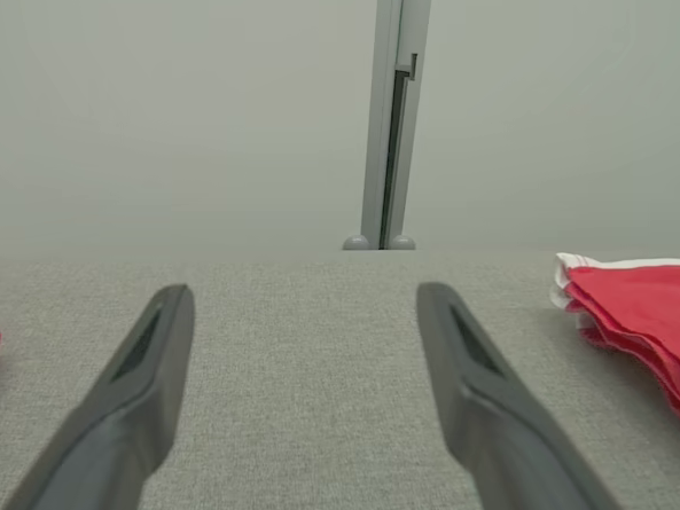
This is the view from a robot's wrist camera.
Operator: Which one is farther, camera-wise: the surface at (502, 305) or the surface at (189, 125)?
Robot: The surface at (189, 125)
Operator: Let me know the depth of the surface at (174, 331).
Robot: 0.091 m
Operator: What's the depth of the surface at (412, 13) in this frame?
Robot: 0.730 m
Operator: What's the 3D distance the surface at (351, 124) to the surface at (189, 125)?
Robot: 0.219 m
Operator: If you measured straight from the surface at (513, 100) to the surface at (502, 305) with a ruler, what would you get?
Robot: 0.476 m
